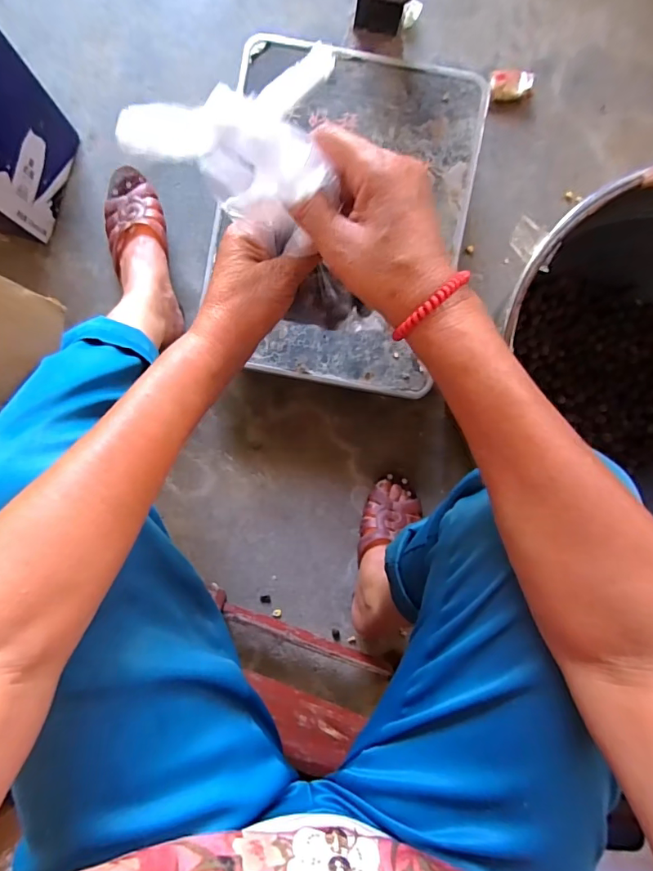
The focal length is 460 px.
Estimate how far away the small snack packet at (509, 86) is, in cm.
66.0
